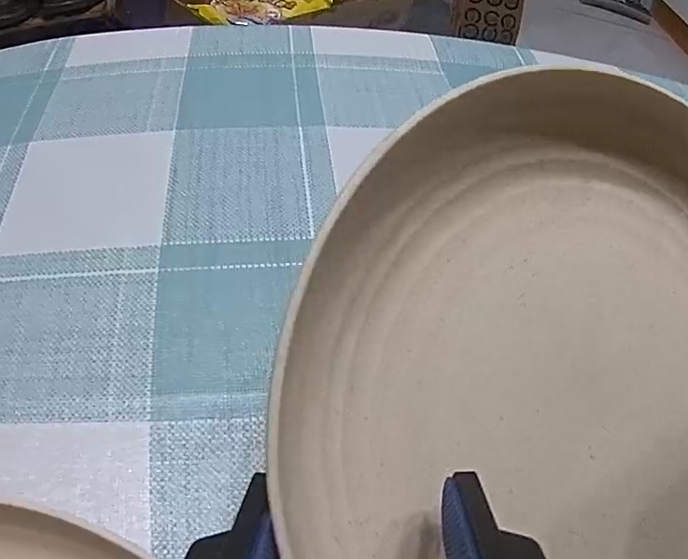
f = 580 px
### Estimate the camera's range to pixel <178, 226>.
22.7 cm

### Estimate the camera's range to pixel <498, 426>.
14.1 cm

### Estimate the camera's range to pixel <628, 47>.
148.0 cm

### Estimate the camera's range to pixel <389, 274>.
14.0 cm

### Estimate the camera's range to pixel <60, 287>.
20.2 cm

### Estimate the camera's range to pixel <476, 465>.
13.7 cm

